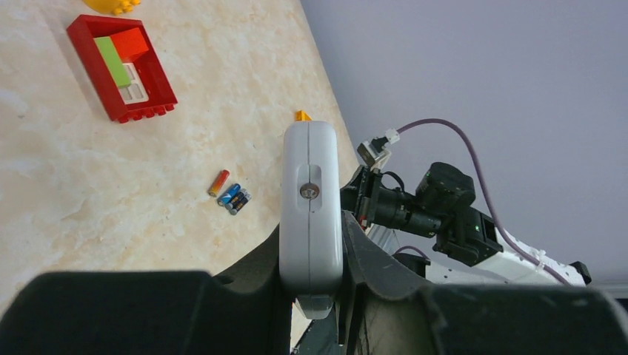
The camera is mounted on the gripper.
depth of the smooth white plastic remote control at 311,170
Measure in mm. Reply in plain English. The range from the camera to the smooth white plastic remote control at 311,170 is 92 mm.
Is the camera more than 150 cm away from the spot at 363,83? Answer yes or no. no
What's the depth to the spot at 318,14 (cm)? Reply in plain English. In this image, the depth of the spot at 318,14 is roughly 83.7 cm.
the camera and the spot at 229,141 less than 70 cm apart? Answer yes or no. yes
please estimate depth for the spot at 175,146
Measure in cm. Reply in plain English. Seen from the camera, the spot at 175,146 lies at a depth of 39.0 cm.
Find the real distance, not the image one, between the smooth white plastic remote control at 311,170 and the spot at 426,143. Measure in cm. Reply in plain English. Measured point to point, the smooth white plastic remote control at 311,170 and the spot at 426,143 are 79.2 cm apart.
